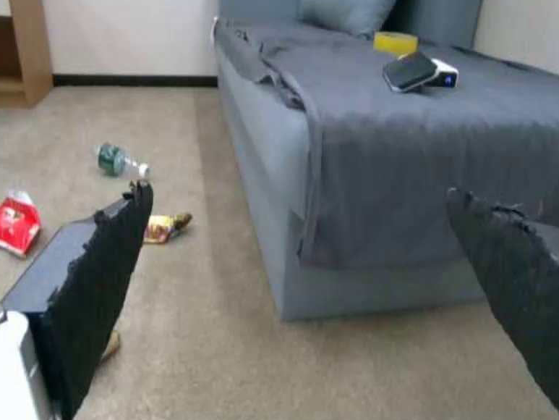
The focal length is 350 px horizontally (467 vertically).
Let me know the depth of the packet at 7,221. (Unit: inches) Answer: 29.3 in
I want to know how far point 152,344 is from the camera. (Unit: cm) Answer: 58.9 cm
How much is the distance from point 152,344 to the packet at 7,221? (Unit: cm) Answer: 43.5 cm
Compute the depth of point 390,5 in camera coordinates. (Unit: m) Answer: 1.165 m
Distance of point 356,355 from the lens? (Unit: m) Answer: 0.606 m
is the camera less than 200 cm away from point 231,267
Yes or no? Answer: yes
